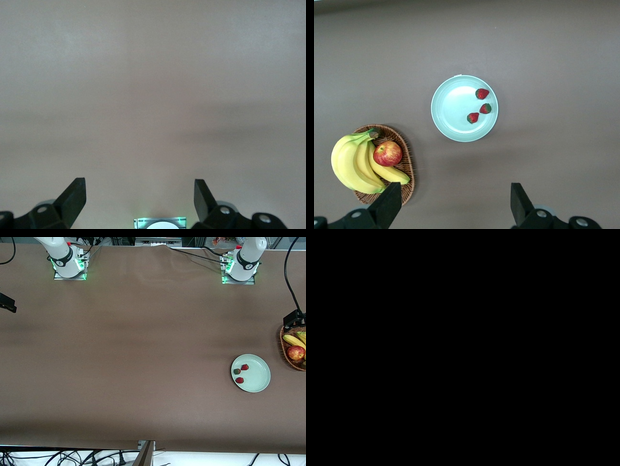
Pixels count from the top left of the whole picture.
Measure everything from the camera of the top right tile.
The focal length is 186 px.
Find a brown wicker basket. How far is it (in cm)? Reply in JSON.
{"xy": [405, 162], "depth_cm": 57.4}
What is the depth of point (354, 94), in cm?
58.0
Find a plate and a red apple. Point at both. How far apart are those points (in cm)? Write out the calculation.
Plate: pixel (453, 102), depth ≈ 56.4 cm
Red apple: pixel (387, 152), depth ≈ 51.5 cm
Difference across the image ≈ 23.2 cm
Depth difference = 56.4 - 51.5 = 4.9 cm
Total distance = sqrt(difference across the image^2 + depth difference^2) = sqrt(23.2^2 + 4.9^2) = 23.7 cm
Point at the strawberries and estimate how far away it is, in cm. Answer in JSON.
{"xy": [472, 118], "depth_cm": 54.5}
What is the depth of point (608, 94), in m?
0.548
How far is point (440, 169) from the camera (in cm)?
59.1
